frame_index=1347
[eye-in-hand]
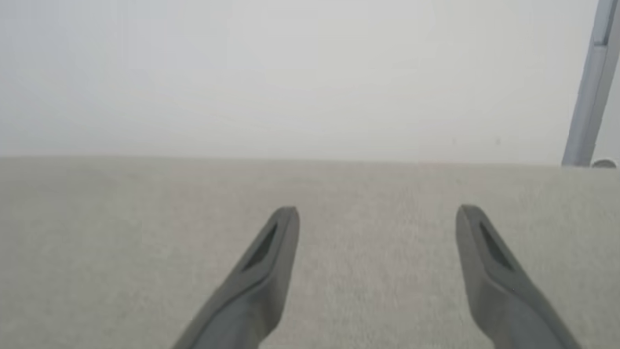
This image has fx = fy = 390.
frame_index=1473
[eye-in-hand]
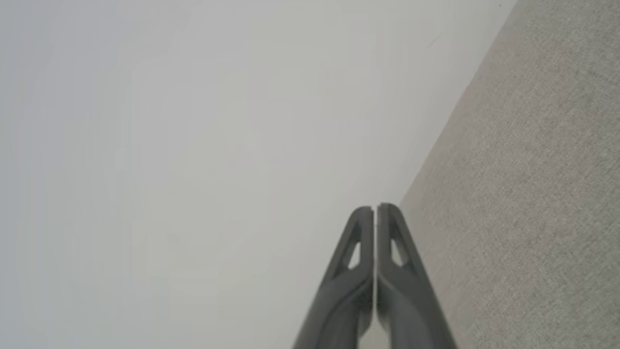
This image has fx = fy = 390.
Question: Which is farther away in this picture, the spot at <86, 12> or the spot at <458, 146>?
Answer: the spot at <86, 12>

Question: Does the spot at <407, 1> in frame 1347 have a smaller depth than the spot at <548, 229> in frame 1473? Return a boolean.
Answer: false

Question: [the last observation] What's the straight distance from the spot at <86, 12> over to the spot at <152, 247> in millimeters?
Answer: 351 millimeters

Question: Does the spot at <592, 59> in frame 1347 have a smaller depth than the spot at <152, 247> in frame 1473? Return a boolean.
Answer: true

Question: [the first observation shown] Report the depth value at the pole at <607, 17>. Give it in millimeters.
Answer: 446 millimeters

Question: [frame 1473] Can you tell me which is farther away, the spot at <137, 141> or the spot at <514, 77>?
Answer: the spot at <137, 141>

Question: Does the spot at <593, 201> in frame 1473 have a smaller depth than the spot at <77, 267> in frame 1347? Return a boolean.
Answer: true

